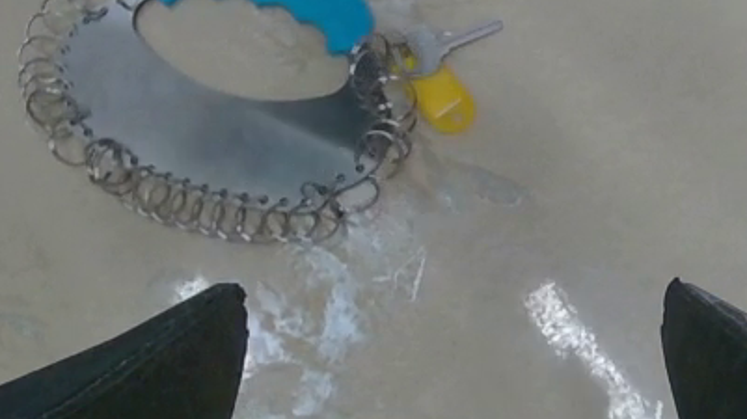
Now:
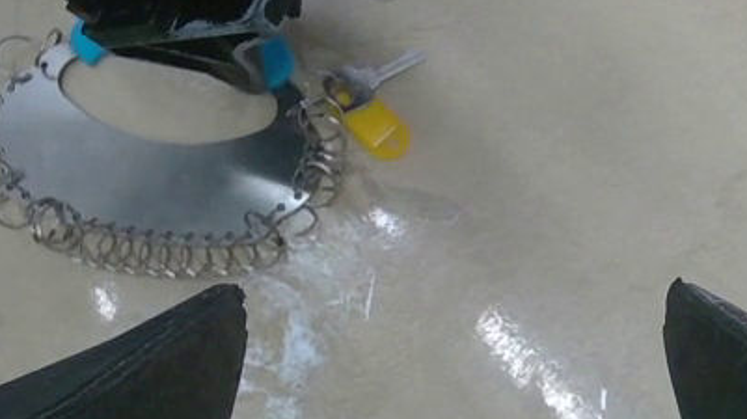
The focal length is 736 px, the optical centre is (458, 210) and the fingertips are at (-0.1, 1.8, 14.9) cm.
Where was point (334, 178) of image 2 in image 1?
[400, 149]
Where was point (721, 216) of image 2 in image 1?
out of view
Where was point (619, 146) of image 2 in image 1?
[704, 139]
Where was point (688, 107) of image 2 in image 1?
out of view
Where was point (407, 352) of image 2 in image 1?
[452, 340]
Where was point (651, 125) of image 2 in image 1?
[742, 119]
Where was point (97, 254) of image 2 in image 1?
[149, 203]
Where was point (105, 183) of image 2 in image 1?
[167, 130]
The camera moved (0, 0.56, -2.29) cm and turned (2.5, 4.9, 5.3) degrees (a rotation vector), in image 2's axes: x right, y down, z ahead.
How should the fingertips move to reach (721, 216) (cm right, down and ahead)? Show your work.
In image 1: out of view, so can't triangulate
Estimated depth ~ 34.4 cm
Right of the camera = (x - centre x) * depth / focal length = (721 - 458) * 34.4 / 736 = 12.3 cm
Down from the camera = (y - centre y) * depth / focal length = (216 - 210) * 34.4 / 736 = 0.3 cm
From the fingertips = (right, down, depth) - fingertips = (12.3, 0.3, 34.4) - (-0.1, 1.8, 14.9) = (12.4, -1.5, 19.5) cm
Between the fingers? no
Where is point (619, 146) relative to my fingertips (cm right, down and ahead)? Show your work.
In image 1: (704, 139)
Lens distortion: small, but there's too little parallax to triangulate reliably
Estimated depth ~ 35.4 cm
Right of the camera = (x - centre x) * depth / focal length = (619 - 458) * 35.4 / 736 = 7.7 cm
Down from the camera = (y - centre y) * depth / focal length = (146 - 210) * 35.4 / 736 = -3.1 cm
From the fingertips = (right, down, depth) - fingertips = (7.7, -3.1, 35.4) - (-0.1, 1.8, 14.9) = (7.8, -4.9, 20.5) cm
Between the fingers? no
